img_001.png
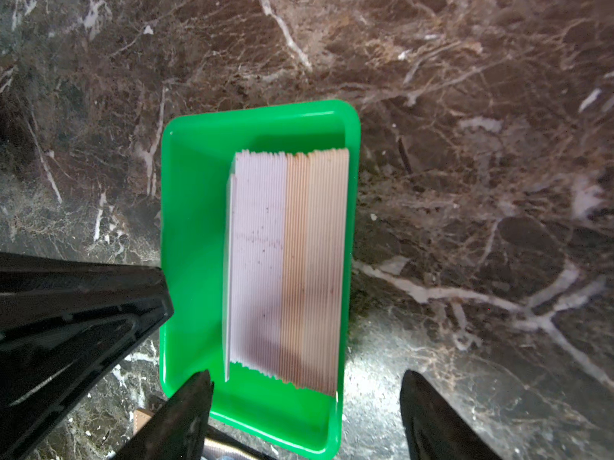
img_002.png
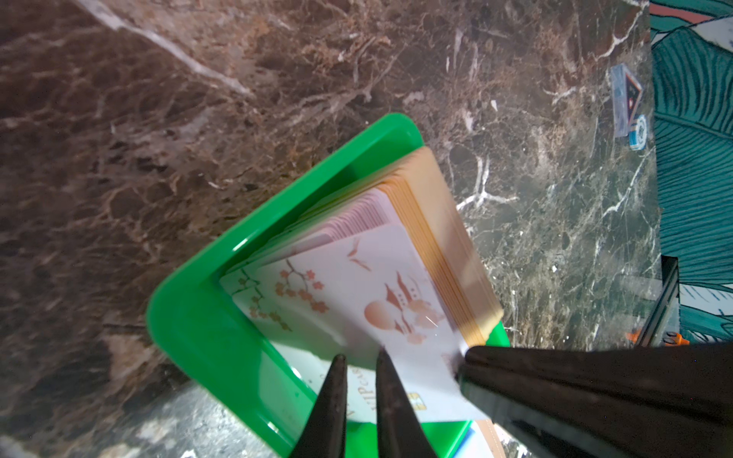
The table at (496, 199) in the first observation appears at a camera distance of 112mm.
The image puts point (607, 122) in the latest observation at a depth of 279mm.
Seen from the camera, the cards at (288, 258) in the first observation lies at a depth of 99mm.
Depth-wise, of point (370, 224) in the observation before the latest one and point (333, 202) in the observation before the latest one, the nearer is point (333, 202) in the observation before the latest one.
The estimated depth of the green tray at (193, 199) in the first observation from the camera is 136mm.
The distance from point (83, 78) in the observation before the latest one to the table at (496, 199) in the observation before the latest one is 296mm.
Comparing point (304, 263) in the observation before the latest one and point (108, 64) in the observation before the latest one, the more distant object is point (108, 64) in the observation before the latest one.
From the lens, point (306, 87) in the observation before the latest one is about 141mm away.
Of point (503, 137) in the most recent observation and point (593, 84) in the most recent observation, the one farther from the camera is point (593, 84) in the most recent observation.
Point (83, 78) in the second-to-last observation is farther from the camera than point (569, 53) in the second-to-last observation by 106mm.
